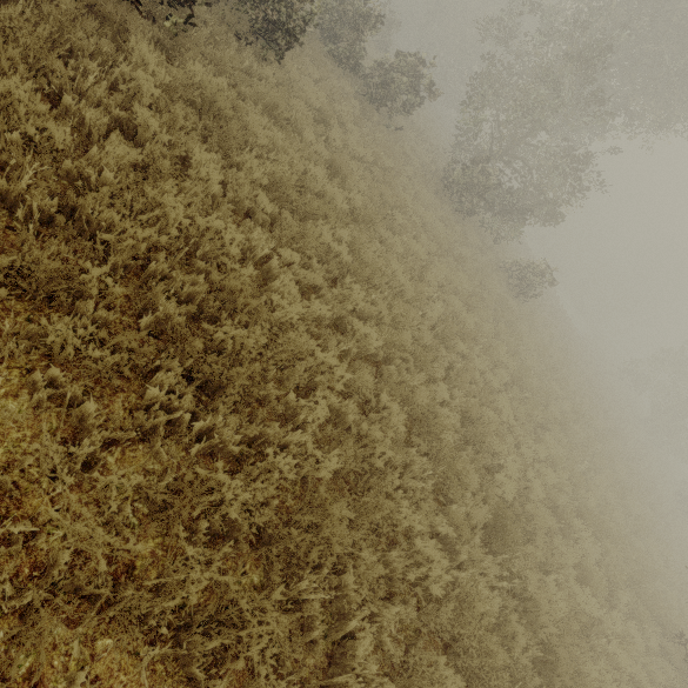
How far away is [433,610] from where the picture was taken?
15.1ft

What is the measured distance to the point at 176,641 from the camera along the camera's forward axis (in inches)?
114

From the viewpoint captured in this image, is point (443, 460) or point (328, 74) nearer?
point (443, 460)

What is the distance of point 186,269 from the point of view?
4704 mm

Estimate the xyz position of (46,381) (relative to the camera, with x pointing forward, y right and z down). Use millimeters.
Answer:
(2873, -2272, 283)

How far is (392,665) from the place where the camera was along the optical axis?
418cm

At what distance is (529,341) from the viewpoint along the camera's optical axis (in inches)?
595

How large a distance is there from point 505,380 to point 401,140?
516 inches

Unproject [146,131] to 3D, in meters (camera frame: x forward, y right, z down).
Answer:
(4.86, -2.59, -2.80)

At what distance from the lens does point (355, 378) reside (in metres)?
5.65

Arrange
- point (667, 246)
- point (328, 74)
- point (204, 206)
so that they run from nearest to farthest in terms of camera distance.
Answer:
point (204, 206) < point (328, 74) < point (667, 246)

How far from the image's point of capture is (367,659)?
3717mm

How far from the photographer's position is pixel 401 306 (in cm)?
749

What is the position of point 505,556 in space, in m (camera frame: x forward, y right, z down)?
(6.21, 2.62, 3.44)

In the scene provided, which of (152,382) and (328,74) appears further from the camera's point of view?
(328,74)

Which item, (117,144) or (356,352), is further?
(356,352)

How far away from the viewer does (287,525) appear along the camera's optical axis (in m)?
3.89

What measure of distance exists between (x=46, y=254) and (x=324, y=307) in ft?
10.9

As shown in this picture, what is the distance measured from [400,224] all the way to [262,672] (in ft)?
35.0

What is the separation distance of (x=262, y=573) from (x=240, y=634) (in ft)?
3.18

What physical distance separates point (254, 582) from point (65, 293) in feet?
10.3

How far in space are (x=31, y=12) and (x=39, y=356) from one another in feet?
15.2

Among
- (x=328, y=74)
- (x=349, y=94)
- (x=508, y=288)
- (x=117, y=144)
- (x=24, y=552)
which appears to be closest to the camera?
(x=24, y=552)
